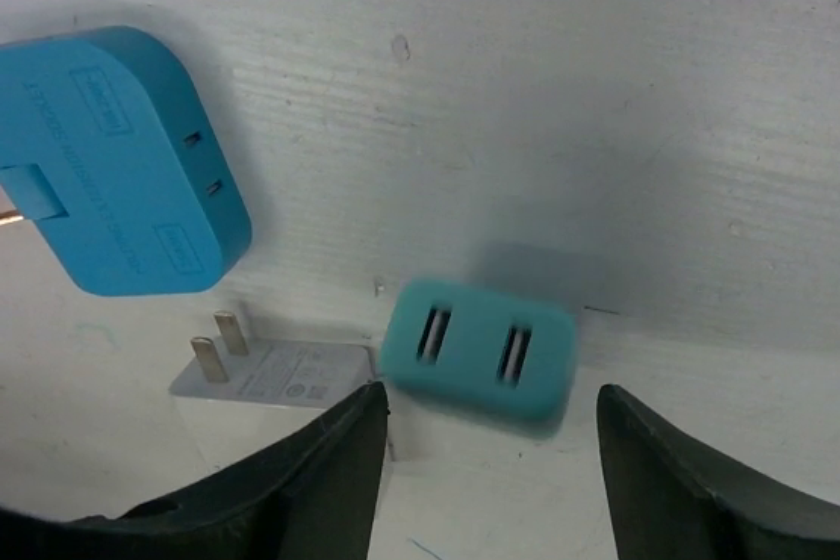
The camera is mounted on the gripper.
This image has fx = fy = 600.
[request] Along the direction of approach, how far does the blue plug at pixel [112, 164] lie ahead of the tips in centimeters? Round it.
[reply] around 4cm
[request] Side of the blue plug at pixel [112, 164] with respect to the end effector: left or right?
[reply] left
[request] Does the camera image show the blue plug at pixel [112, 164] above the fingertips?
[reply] yes
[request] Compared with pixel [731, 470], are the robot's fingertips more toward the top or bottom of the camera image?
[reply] top
